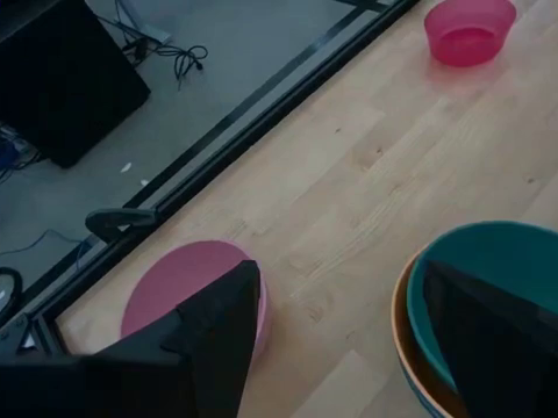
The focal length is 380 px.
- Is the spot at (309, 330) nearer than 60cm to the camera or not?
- yes
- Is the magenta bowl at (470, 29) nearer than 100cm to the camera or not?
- yes
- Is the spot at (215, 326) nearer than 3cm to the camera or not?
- no
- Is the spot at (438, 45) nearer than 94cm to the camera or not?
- yes
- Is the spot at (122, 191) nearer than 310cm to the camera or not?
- yes
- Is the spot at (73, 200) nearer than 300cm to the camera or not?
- yes
